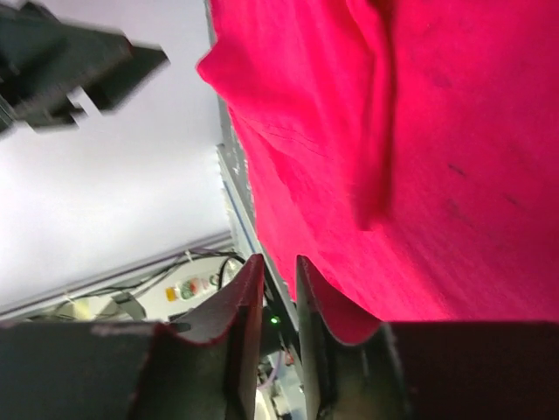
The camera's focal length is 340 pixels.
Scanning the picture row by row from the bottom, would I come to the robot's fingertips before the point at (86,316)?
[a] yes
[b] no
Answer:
[b] no
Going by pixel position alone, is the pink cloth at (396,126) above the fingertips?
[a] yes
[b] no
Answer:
[a] yes
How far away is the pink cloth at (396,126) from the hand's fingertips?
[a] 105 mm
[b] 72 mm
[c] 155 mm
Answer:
[b] 72 mm
